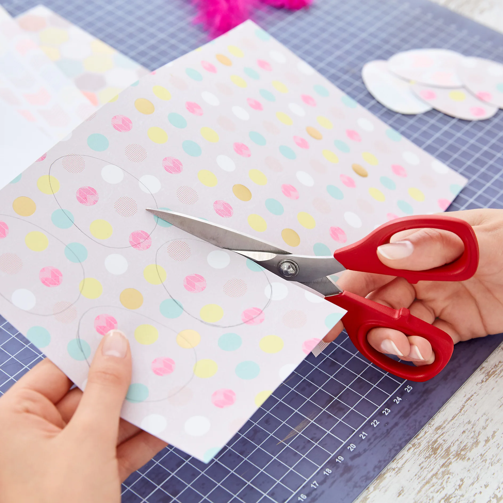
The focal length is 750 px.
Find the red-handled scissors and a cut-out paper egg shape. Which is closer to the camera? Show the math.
Red-handled scissors: at (363, 263), depth ≈ 40.5 cm
Cut-out paper egg shape: at (454, 102), depth ≈ 59.7 cm
Comparison: 40.5 < 59.7
Closer to the camera: red-handled scissors
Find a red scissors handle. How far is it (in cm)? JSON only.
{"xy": [382, 236], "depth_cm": 39.3}
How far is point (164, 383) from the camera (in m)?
0.380
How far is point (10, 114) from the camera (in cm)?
53.9
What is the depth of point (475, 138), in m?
0.581
